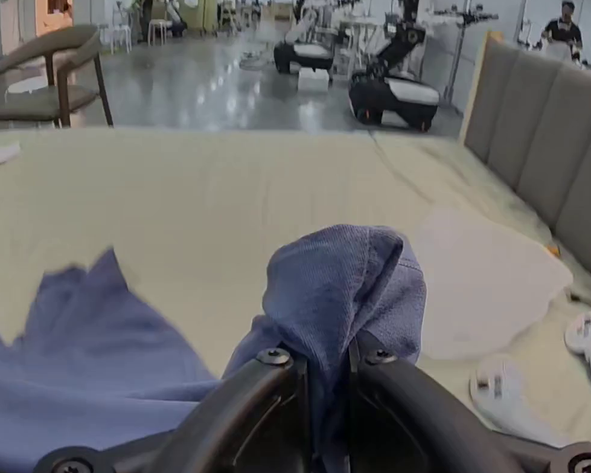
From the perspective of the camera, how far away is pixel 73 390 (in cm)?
32.7

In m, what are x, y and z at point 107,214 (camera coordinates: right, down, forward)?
(-0.361, -0.032, 0.598)

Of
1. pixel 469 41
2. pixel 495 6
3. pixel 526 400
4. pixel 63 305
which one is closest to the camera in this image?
pixel 526 400

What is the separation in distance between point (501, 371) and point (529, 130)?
60.9 centimetres

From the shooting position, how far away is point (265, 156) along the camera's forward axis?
830 mm

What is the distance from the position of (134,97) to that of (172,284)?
3.261m

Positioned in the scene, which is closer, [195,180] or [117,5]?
[195,180]

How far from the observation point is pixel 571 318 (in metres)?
0.429

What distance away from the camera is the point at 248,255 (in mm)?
541

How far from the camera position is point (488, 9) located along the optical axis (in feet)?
6.981

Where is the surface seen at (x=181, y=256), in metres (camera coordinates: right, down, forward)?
(-0.180, 0.034, 0.528)

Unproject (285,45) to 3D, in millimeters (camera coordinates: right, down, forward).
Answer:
(-159, -2208, 3574)

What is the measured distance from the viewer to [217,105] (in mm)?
2826

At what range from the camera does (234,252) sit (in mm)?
545

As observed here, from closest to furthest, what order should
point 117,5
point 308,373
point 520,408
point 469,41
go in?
point 308,373 < point 520,408 < point 469,41 < point 117,5

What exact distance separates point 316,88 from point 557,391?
10.956 feet

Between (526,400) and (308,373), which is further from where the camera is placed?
(526,400)

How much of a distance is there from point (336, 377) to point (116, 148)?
924 mm

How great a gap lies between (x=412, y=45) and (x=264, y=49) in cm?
335.8

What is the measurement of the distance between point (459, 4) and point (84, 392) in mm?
3786

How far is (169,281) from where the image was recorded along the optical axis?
0.485 m

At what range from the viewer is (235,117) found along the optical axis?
256.7cm
